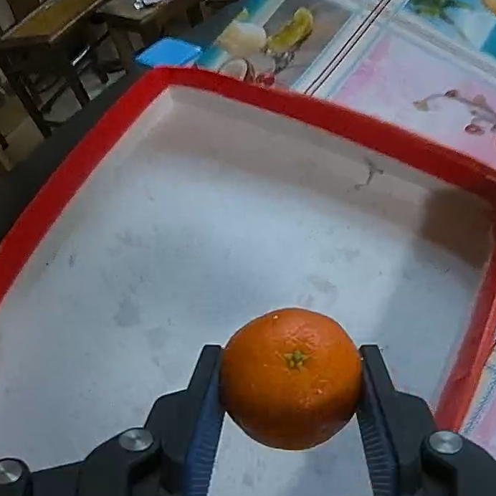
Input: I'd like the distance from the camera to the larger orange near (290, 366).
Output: 95 mm
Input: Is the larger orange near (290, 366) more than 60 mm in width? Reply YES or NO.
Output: NO
